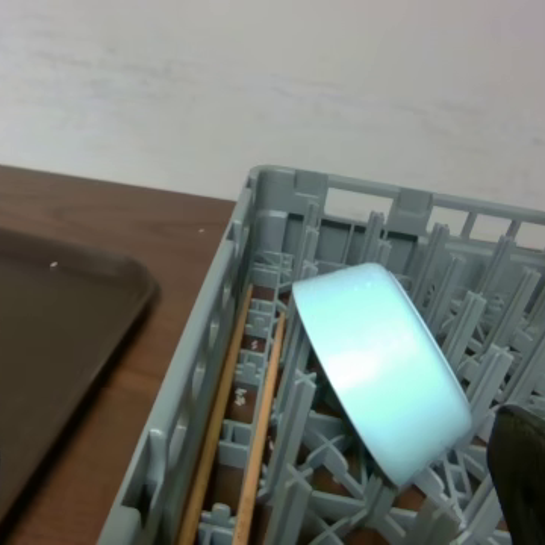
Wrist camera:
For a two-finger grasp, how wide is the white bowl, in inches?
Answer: Approx. 2.0 inches.
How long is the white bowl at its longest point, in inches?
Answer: Approx. 3.9 inches.
